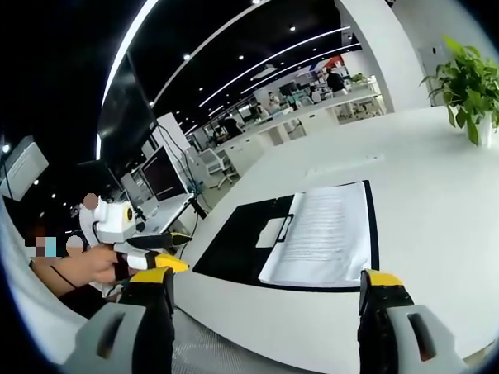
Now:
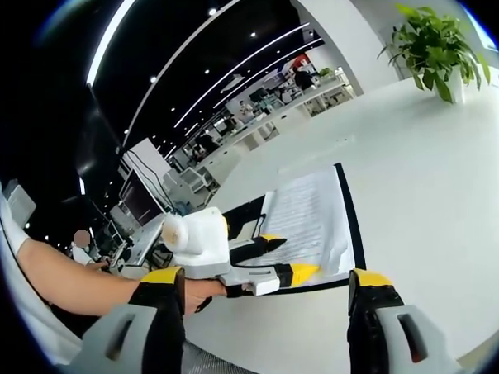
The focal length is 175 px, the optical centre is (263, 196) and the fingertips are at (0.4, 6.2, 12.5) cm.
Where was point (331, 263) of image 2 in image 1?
[351, 271]
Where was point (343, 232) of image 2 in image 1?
[364, 246]
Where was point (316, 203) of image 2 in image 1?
[342, 213]
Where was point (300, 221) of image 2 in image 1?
[326, 227]
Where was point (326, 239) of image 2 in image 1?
[349, 248]
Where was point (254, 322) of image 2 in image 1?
[264, 309]
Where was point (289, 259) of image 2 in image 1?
[312, 260]
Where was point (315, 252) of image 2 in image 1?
[337, 257]
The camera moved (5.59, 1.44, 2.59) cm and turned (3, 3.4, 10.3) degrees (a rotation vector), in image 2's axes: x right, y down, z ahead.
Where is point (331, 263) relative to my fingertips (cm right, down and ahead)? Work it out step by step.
Match in image 1: (351, 271)
Lens distortion: too large to triangulate
Estimated depth ≈ 21.9 cm
Right of the camera ≈ 9.6 cm
Down from the camera ≈ 9.4 cm
From the fingertips = (right, down, depth) - fingertips = (9.6, 9.4, 21.9) - (0.4, 6.2, 12.5) = (9.2, 3.2, 9.4) cm
Would closing now pinch that exact spot? no
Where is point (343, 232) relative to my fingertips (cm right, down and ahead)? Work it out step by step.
Match in image 1: (364, 246)
Lens distortion: too large to triangulate
Estimated depth ≈ 24.7 cm
Right of the camera ≈ 12.4 cm
Down from the camera ≈ 5.5 cm
From the fingertips = (right, down, depth) - fingertips = (12.4, 5.5, 24.7) - (0.4, 6.2, 12.5) = (12.0, -0.7, 12.2) cm
Would closing now pinch that exact spot? no
